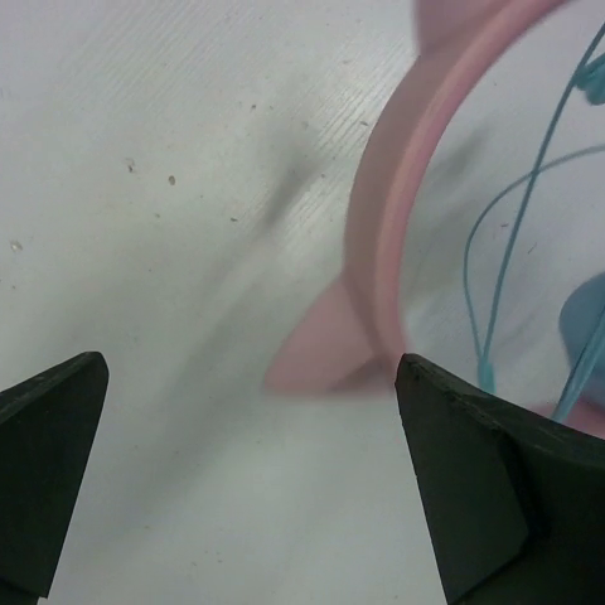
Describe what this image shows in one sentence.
Two dark gripper fingers are over a pale, speckled surface, with a curved pink object and some teal cord to the right.
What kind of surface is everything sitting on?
A whitish, speckled flat surface
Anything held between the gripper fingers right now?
No, nothing between the fingers
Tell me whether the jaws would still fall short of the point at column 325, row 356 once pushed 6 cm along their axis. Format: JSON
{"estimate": true}
